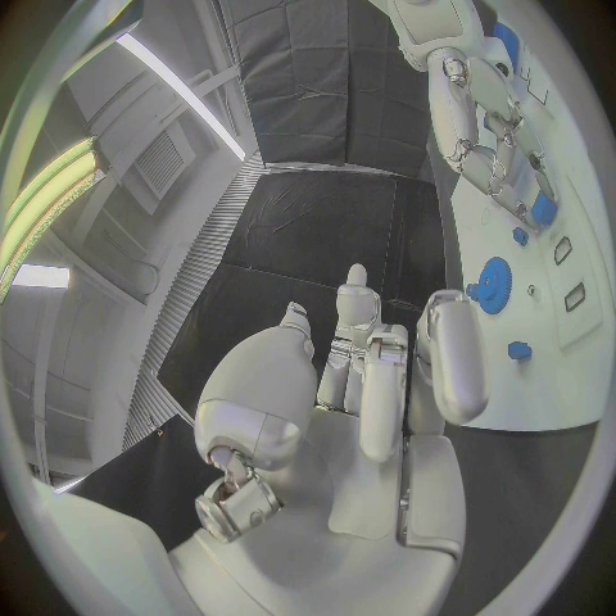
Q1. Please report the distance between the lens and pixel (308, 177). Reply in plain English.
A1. In this image, the depth of pixel (308, 177) is roughly 1098 millimeters.

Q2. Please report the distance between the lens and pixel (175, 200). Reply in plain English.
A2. In this image, the depth of pixel (175, 200) is roughly 1581 millimeters.

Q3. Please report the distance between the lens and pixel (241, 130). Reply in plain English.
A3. In this image, the depth of pixel (241, 130) is roughly 1830 millimeters.

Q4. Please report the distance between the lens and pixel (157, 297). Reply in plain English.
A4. In this image, the depth of pixel (157, 297) is roughly 1261 millimeters.

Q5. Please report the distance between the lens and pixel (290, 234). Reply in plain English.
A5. In this image, the depth of pixel (290, 234) is roughly 965 millimeters.

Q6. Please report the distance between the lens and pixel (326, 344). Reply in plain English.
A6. In this image, the depth of pixel (326, 344) is roughly 719 millimeters.

